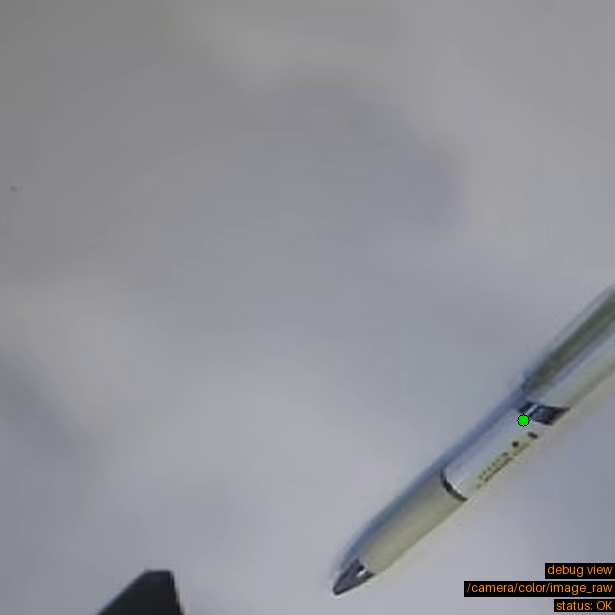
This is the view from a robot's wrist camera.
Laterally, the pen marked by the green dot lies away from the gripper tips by 4 centimeters to the right.
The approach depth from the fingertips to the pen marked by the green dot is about 14 centimeters.
